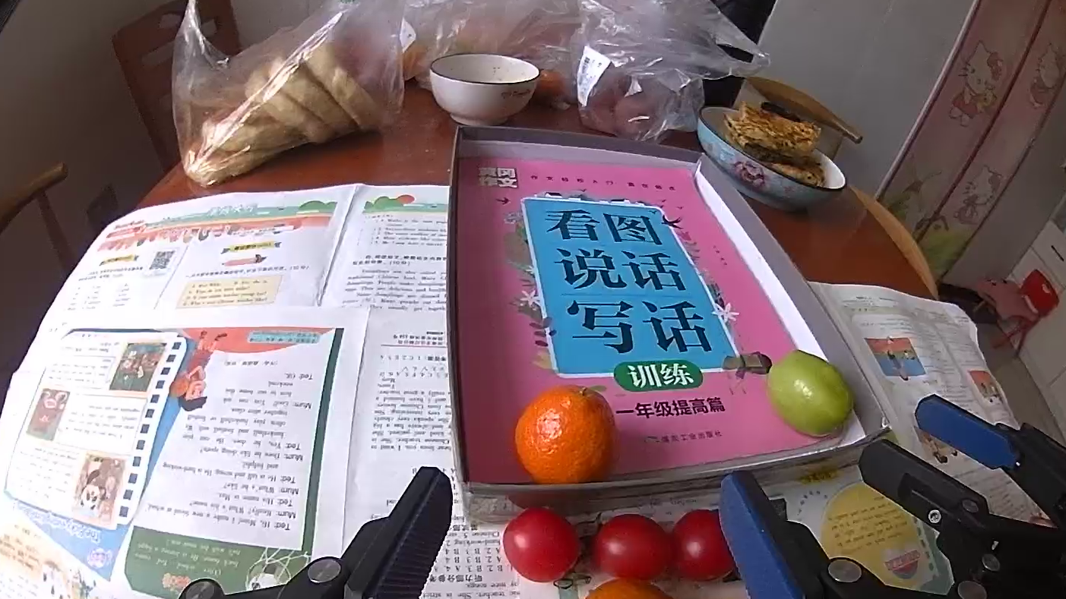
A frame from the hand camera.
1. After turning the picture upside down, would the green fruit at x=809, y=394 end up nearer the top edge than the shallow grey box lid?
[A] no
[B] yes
B
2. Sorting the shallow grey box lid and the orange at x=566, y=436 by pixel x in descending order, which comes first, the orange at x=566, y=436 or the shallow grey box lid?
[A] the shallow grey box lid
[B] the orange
A
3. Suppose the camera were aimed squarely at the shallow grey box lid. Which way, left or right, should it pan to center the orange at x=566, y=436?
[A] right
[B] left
B
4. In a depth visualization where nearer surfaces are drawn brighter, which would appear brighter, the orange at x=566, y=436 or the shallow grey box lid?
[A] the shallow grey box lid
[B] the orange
B
